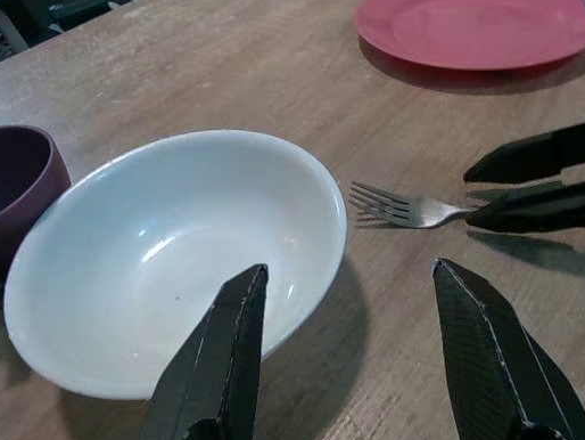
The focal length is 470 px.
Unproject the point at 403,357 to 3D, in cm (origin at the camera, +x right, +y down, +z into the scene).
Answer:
(5.0, 6.2, 20.8)

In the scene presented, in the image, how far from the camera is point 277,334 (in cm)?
17.5

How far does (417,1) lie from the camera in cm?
45.6

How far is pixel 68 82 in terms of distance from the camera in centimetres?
45.7

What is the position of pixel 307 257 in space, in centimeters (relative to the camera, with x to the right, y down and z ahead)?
(0.8, 1.8, 22.9)

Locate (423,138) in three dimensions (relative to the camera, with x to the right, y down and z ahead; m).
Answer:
(0.091, -0.056, 0.315)

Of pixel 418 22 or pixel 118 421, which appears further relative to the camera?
pixel 418 22

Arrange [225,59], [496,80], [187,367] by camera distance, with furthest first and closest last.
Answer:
[225,59] → [496,80] → [187,367]

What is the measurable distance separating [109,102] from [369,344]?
0.329 m

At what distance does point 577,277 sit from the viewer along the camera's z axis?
0.724 feet

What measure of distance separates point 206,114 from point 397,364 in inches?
10.14

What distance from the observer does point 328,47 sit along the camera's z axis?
430 mm

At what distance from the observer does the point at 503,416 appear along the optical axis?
6.8cm

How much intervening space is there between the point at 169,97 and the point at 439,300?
0.361m

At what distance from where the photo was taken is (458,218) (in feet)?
0.854

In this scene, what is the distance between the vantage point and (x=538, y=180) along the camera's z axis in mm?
271

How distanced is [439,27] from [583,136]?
0.229m

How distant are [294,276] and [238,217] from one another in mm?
55

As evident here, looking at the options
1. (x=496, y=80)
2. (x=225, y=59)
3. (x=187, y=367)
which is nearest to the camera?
(x=187, y=367)

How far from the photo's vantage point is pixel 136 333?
0.230 metres

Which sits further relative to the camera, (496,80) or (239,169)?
(496,80)

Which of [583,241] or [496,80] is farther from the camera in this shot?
[496,80]

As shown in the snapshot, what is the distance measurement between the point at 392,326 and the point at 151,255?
0.451 feet
